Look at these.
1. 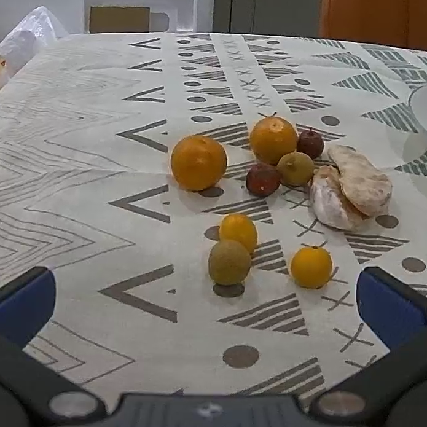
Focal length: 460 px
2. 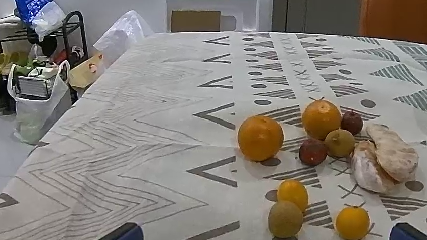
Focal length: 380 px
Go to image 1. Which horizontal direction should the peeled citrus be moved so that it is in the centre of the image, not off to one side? left
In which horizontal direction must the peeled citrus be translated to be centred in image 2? left
